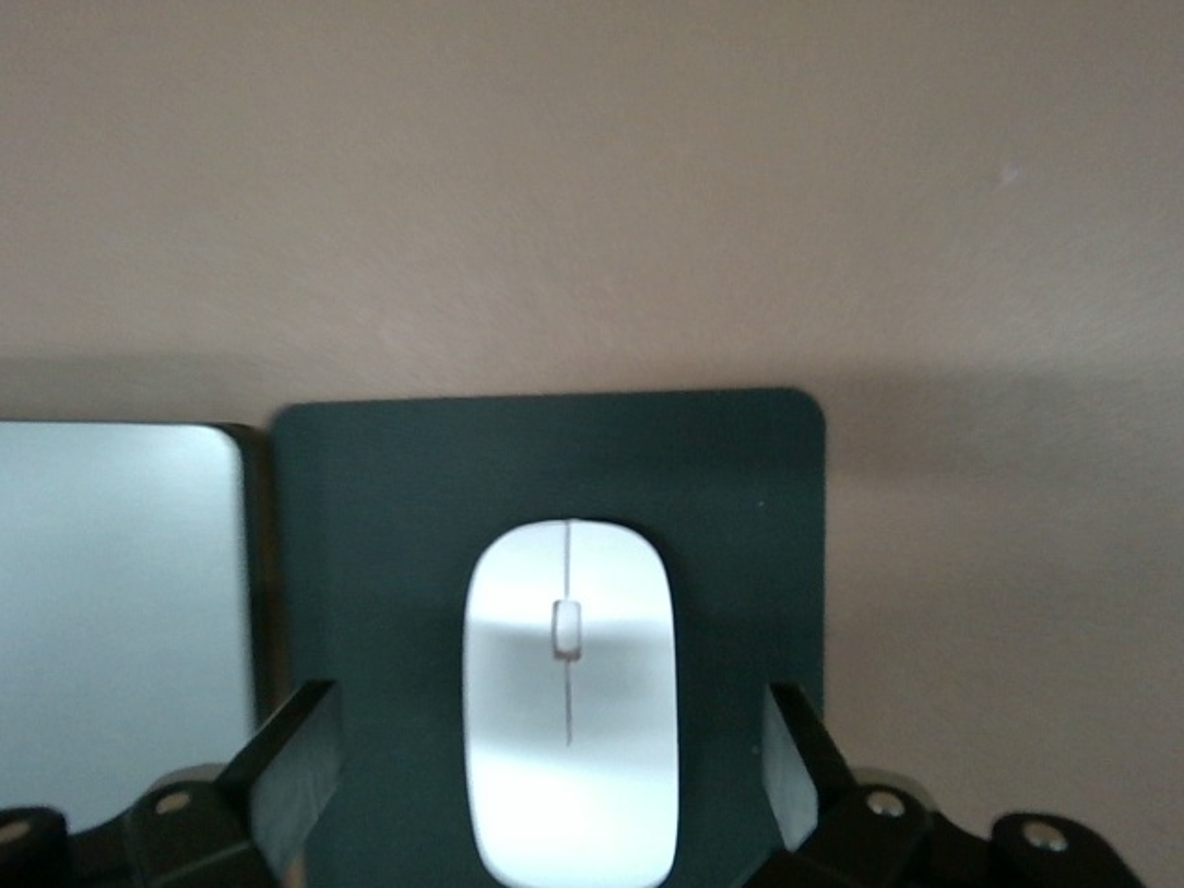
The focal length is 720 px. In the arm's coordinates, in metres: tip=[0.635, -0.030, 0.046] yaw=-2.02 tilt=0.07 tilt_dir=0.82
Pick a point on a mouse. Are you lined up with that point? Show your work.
Mouse: pixel (568, 694)
Going straight down, the gripper lands at: (566, 674)
Gap right in the picture ≈ -0.001 m
Gap up in the picture ≈ -0.006 m
Picture right, in the arm's axes = (cos(yaw), sin(yaw)) = (cos(-2.02), sin(-2.02)) = (-0.434, -0.901)
Picture up, in the arm's axes = (-sin(yaw), cos(yaw)) = (0.901, -0.434)
Move = gap right × picture right + gap up × picture up = -0.001 × (-0.434, -0.901) + (-0.006) × (0.901, -0.434) = (-0.005, 0.004) m
Goal = tip + move = (0.635, -0.030) + (-0.005, 0.004) = (0.630, -0.026) m
Length of the move = √((-0.005)² + 0.004²) = 0.006 m
Lined up (within 0.02 m)? 0.006 < 0.02, so yes
